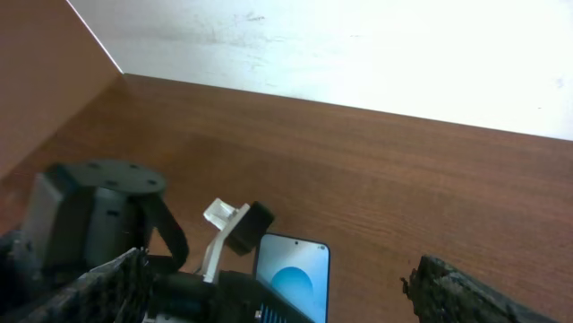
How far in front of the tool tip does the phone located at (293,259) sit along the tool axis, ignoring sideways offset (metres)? 0.160
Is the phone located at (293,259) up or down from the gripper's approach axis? down
